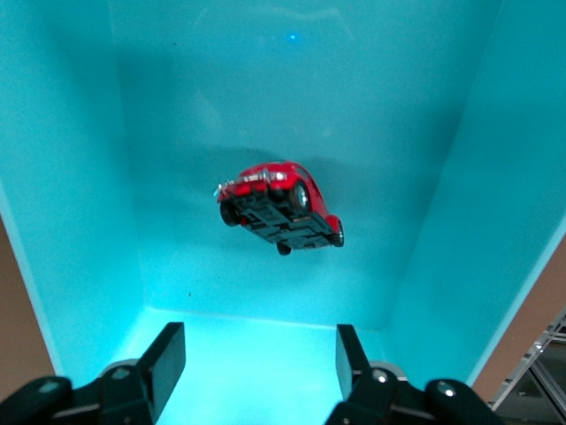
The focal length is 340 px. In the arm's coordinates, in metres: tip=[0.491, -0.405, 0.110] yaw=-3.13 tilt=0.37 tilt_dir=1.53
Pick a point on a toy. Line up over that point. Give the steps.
Toy: pixel (274, 199)
Where the gripper would land: (270, 245)
Offset right in the picture ~ 0.006 m
Offset up in the picture ~ 0.050 m
Picture right, in the arm's axes = (cos(yaw), sin(yaw)) = (cos(-3.13), sin(-3.13)) = (-1.000, -0.012)
Picture up, in the arm's axes = (-sin(yaw), cos(yaw)) = (0.012, -1.000)
Move = offset right * picture right + offset up * picture up = 0.006 * (-1.000, -0.012) + 0.050 * (0.012, -1.000) = (-0.005, -0.050) m
Goal = tip + move = (0.491, -0.405) + (-0.005, -0.050) = (0.486, -0.455) m
Length of the move = sqrt((-0.005)**2 + (-0.050)**2) = 0.050 m
Lined up before moving (within 0.02 m)? 0.050 >= 0.02, so no
